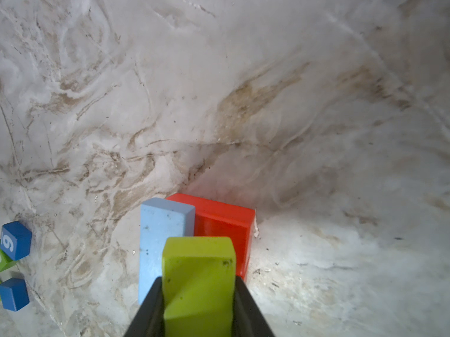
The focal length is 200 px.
Out of the light blue block at <166, 216> and the lime wooden block at <197, 259>, closest to the camera is the lime wooden block.
distance from the light blue block at <166, 216> to the lime wooden block at <197, 259> is roughly 35 mm
